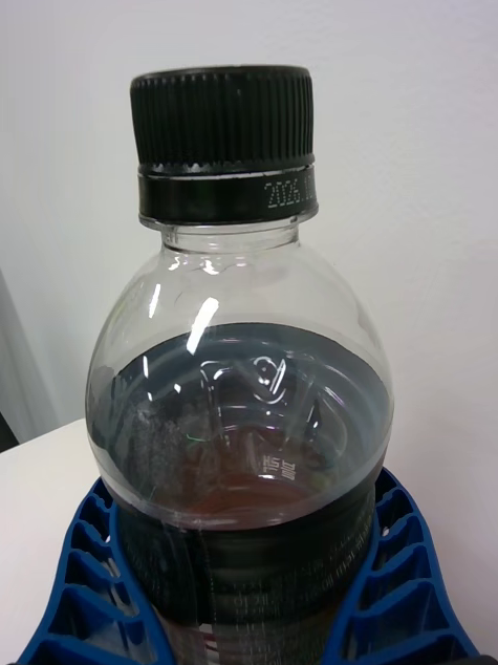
Prompt: distance from the point at (91, 216) to the point at (90, 243), in centimeters? Reply in plain English.
Response: As the crow flies, the point at (91, 216) to the point at (90, 243) is 4.2cm.

Prompt: What's the camera depth reading for the point at (91, 216), in centimeters? Reply in plain English.
Response: The distance from the camera to the point at (91, 216) is 54.6cm.

Prompt: Give the depth of the point at (90, 243) relative to the camera. Use centimeters. Reply in plain English.
Response: The point at (90, 243) has a depth from the camera of 57.2cm.

Prompt: how much farther is the point at (28, 373) compared to the point at (150, 17)
Use centimeters. Reply in plain English.
Response: Relative to the point at (150, 17), the point at (28, 373) is further back by 85.9cm.

Prompt: Between the point at (88, 479) and the point at (41, 399), which is nearer the lens? Reply in plain English.
Response: Between the point at (41, 399) and the point at (88, 479), the lens is nearest to the point at (88, 479).

Prompt: does the point at (65, 260) exceed 100cm in distance from the camera
Return a boolean.
Response: False

Prompt: Next, the distance between the point at (88, 479) and the point at (41, 399). Use centimeters. Reply in plain English.
Response: The direct distance between the point at (88, 479) and the point at (41, 399) works out to 70.2cm.

